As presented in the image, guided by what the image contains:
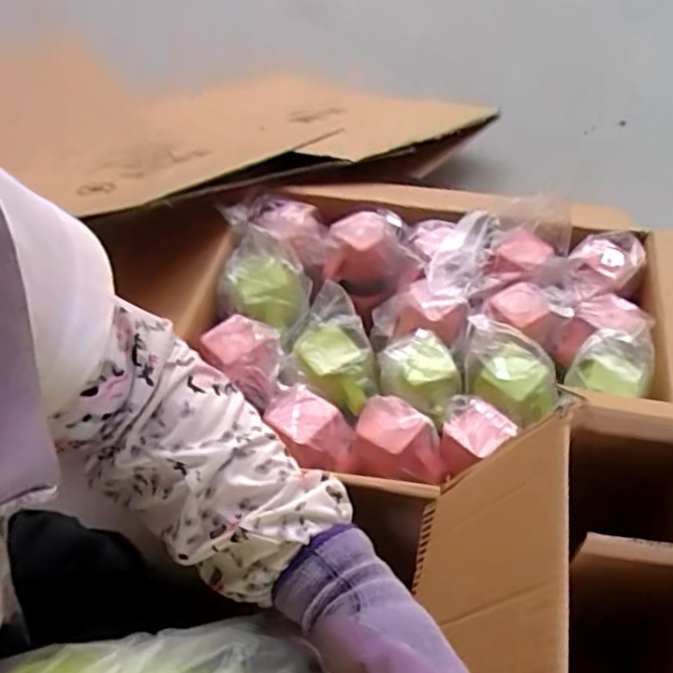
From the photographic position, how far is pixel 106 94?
171.8 cm

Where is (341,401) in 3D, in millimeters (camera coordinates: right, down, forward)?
(8, 78, 719)

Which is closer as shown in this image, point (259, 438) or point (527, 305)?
point (259, 438)

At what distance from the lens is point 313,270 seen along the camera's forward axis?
0.87 meters

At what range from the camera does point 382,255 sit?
816mm

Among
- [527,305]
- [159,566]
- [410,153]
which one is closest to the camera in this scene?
[159,566]

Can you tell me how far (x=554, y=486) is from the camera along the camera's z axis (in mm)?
402

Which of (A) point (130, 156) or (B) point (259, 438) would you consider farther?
(A) point (130, 156)

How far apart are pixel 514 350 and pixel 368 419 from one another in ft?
0.63

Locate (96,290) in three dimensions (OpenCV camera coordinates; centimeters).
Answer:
(-10.9, -1.9, 30.8)

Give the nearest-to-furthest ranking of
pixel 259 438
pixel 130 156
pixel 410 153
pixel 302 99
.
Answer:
pixel 259 438
pixel 130 156
pixel 410 153
pixel 302 99

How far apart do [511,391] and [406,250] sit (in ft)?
0.79

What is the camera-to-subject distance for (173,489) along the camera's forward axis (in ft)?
1.12

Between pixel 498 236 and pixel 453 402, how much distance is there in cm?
26.8

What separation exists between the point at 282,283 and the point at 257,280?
3.0cm

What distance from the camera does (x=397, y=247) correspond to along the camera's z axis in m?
0.81

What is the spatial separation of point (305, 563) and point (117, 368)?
13.9 centimetres

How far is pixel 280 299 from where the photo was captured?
79.4 centimetres

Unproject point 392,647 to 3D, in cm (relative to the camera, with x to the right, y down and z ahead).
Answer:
(2.6, 14.3, 26.2)

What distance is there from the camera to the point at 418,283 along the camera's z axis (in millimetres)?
793

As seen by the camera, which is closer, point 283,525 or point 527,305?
point 283,525

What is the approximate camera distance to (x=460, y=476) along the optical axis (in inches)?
21.70

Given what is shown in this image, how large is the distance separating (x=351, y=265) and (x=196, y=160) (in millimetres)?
371
